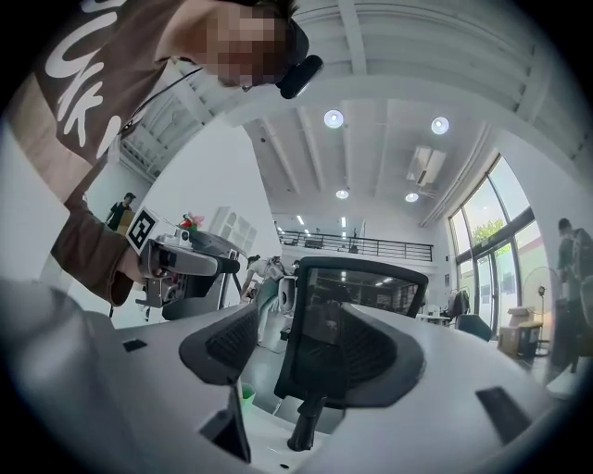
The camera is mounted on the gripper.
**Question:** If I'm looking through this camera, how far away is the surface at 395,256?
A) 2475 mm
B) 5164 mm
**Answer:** B)

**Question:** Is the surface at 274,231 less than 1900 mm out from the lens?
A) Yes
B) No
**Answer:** B)

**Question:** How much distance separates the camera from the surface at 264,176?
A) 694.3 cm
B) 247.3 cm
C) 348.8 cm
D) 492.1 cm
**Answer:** A)

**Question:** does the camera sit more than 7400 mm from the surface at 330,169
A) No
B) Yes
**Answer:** A)

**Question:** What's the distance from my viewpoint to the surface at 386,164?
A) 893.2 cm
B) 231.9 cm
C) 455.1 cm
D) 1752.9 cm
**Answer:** C)

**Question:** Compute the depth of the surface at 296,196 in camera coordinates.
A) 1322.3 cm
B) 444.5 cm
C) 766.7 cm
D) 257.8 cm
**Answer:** C)

